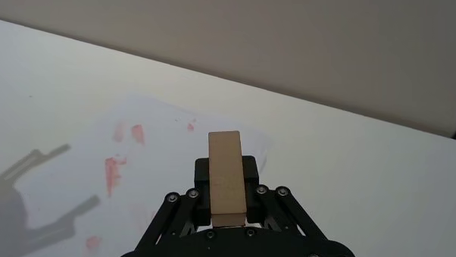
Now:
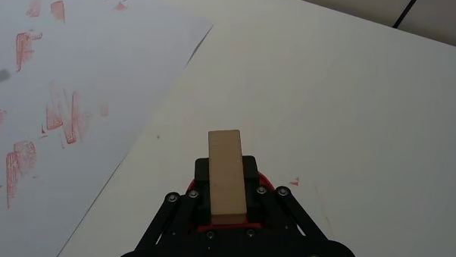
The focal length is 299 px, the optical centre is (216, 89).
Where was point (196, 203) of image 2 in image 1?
on the gripper
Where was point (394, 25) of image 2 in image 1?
[452, 136]
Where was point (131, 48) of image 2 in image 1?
hidden
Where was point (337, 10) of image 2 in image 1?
[391, 119]
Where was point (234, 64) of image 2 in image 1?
[299, 183]
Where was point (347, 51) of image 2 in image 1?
[410, 166]
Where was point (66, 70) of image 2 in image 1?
[148, 194]
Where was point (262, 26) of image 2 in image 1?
[321, 142]
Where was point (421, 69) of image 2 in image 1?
out of view
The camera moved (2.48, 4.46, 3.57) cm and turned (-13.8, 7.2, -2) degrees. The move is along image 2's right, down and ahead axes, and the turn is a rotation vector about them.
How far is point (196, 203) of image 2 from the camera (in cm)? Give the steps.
In image 1: it moves with the camera, so can't triangulate
Depth ≈ 14.2 cm
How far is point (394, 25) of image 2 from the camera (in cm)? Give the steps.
In image 1: (452, 136)
Lens distortion: small
With the camera's turn undone = (452, 136) rotated by (13.8, -7.2, 2) degrees = (394, 69)
Parallax in y = 69 - 25 = 44 px
Pixels from centre = 69 - 89 = -20 px
Depth = (focal length × move down - pixels from centre × move ahead) / parallax = (299 × 4.46 - (-20) × 3.57) / 44 = (1333.54 - (-71.4)) / 44 = 1404.94 / 44 = 31.9 cm
